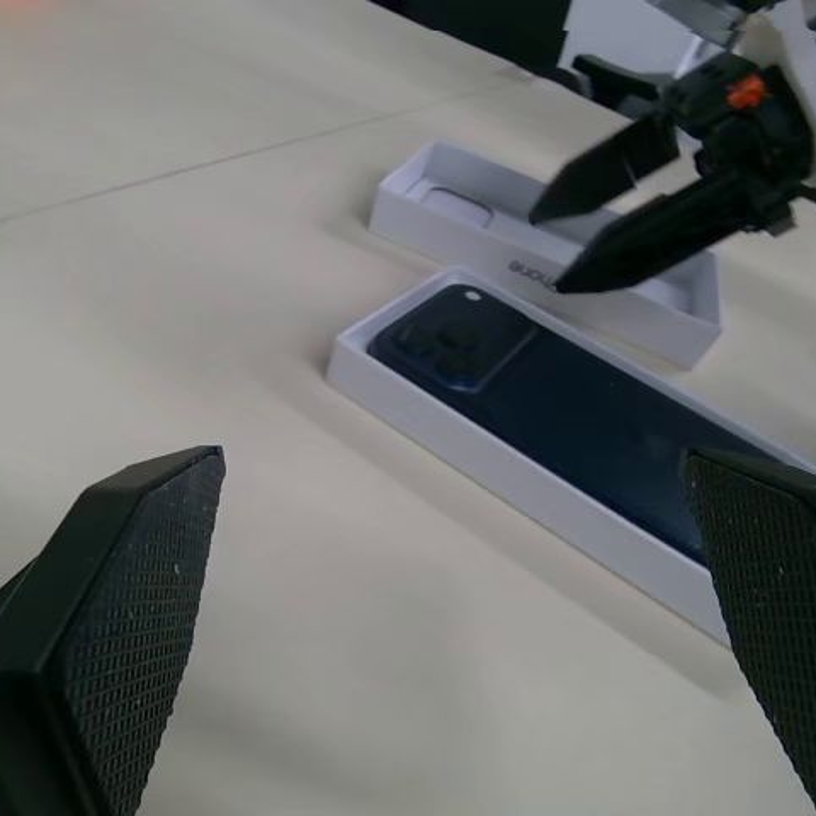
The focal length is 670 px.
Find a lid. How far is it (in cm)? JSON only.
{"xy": [447, 175], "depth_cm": 38.7}
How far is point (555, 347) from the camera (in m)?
0.26
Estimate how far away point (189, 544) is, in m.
0.09
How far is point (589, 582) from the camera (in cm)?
20.3
